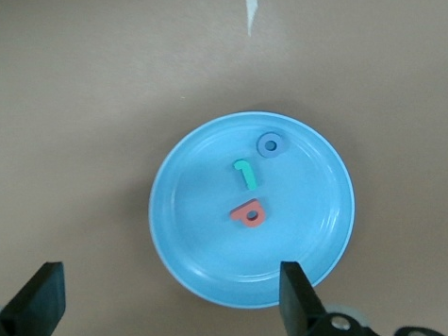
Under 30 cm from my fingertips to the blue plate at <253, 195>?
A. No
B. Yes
B
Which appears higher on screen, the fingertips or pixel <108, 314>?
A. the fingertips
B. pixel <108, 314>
A
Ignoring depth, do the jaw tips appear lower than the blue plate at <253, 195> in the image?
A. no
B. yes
B
